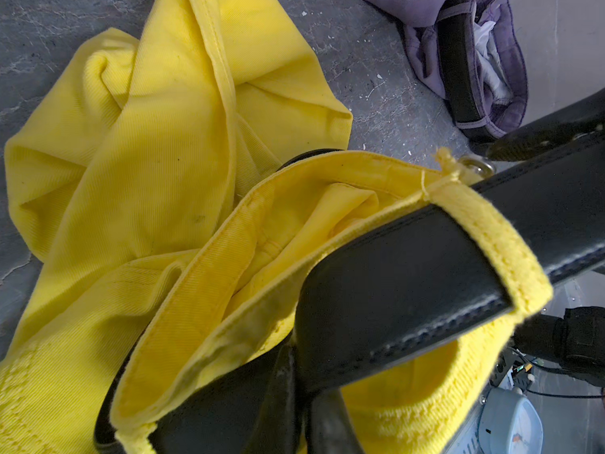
Kindly provide the distance between the point at <92, 419> and the point at <538, 347>. Measure in cm. Answer in JSON.

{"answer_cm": 53.9}

Kindly provide the distance between the point at <386, 86> and the point at <486, 47>. Measure in cm. Answer in JSON.

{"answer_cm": 25.3}

Kindly provide the distance between the point at <506, 220> and the point at <365, 438>. Measure in cm. Answer in JSON.

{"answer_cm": 7.2}

The point at <538, 347> — depth? Measure in cm. Answer in JSON.

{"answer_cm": 41.1}

I'd like the distance from the camera to the point at <486, 47>. Measure in cm. Answer in JSON.

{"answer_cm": 44.5}

What's the camera's distance to the point at <506, 220>? Measure in cm. Answer in JSON.

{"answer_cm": 7.5}

Give me the depth of the point at <92, 419>. Measure in cm. Answer in JSON.

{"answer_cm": 16.3}

What's the distance to the point at <451, 124> from the camera position? Measure in cm. Answer in JSON.

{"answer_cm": 41.8}

